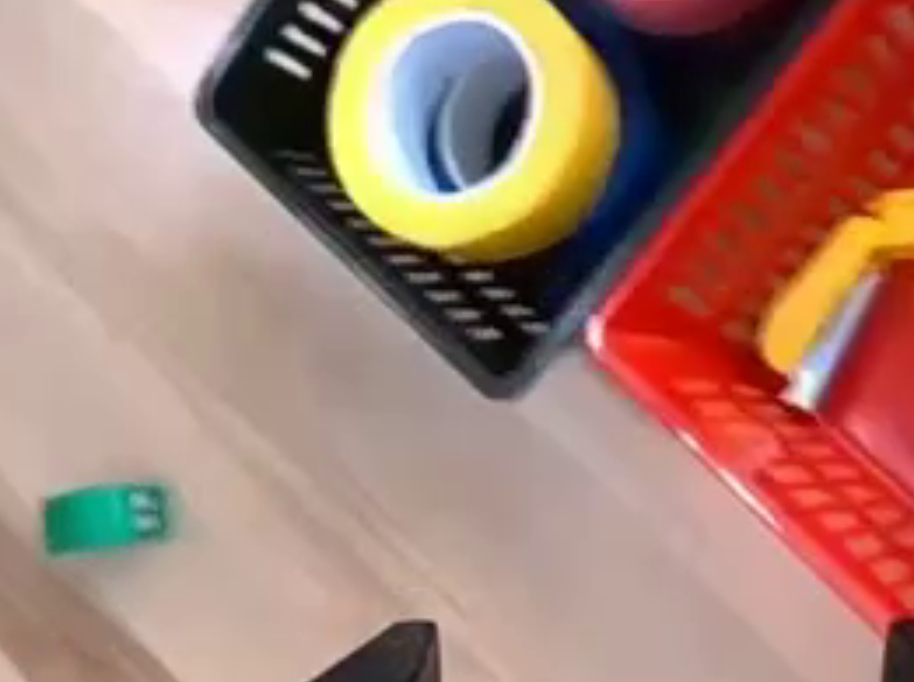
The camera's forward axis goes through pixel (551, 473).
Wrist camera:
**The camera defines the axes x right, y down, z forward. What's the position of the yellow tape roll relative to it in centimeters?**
-2.6, -8.6, 27.3

